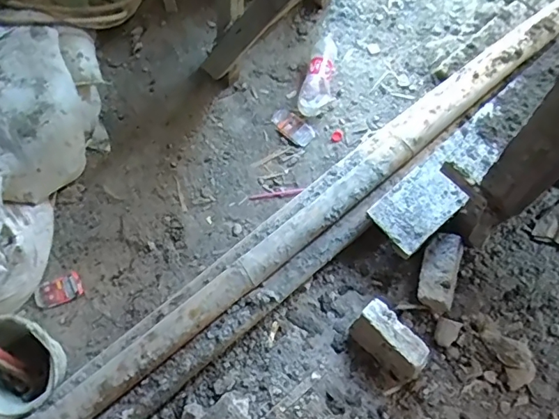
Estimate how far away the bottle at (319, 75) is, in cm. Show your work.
Opposite edges: (330, 33), (305, 116)
Physical size ≈ 29.4 cm
Size in pixels = √((330 − 305)² + (116 − 33)²) = 87 px
Focal length ≈ 480 px
Distance from the camera = focal length × physical size ÷ size in pixels = 480 × 29.4 ÷ 87 = 162.2 cm
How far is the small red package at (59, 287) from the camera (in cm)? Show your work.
Opposite edges: (34, 301), (81, 281)
Physical size ≈ 14.8 cm
Size in pixels = √((81 − 34)² + (301 − 281)²) = 51 px
Distance from the camera = focal length × physical size ÷ size in pixels = 480 × 14.8 ÷ 51 = 139.3 cm
